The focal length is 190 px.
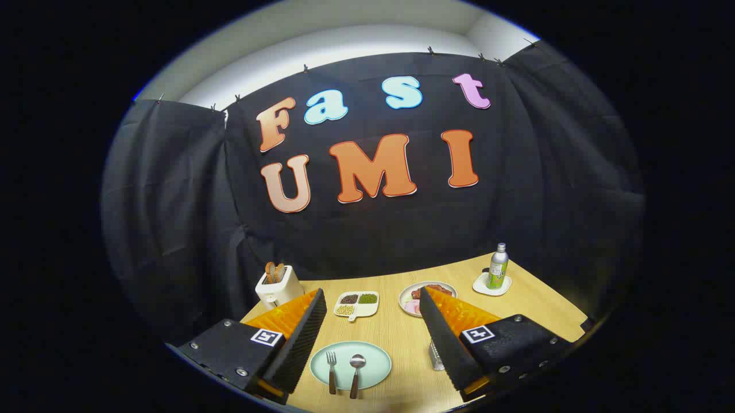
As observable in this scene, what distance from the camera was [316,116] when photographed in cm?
82.9

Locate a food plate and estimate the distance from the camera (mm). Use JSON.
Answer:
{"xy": [410, 297], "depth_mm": 590}

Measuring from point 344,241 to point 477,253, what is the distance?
69.9 cm

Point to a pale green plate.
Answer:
(376,367)

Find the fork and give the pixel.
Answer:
(331, 371)

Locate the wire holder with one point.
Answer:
(436, 355)

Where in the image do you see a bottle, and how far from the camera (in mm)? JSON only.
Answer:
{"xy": [498, 267], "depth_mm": 472}

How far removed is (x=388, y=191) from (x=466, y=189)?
37.9 cm

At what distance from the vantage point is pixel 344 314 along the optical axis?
54.7 cm

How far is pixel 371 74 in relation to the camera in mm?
750

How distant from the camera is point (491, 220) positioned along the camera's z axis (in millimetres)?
829

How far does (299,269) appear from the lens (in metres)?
0.999

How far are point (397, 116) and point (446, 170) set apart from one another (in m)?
0.380

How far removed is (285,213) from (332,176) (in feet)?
1.154

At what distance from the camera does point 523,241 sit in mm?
814

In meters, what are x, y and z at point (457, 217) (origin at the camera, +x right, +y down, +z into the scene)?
(0.412, 0.019, 0.843)

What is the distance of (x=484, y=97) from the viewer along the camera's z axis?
707mm

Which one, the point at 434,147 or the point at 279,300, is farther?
the point at 434,147

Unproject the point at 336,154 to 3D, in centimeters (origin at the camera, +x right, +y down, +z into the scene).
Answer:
(-17.4, -32.9, 85.1)

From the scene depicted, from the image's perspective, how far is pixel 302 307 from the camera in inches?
4.21

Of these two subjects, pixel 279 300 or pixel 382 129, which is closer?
pixel 279 300

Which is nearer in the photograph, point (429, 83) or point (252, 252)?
point (429, 83)

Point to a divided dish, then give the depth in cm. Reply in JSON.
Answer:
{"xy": [357, 304], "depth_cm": 59.5}
